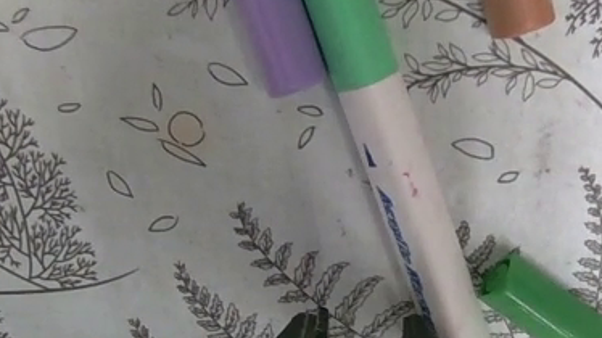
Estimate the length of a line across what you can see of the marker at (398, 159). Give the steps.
Actual size ≈ 1.2 cm
Edges: (366, 171), (425, 150)
Size in pixels = sqrt((425 - 366)^2 + (171 - 150)^2) = 63 px
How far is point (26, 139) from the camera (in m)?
0.143
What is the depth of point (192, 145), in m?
0.142
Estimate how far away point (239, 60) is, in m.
0.136
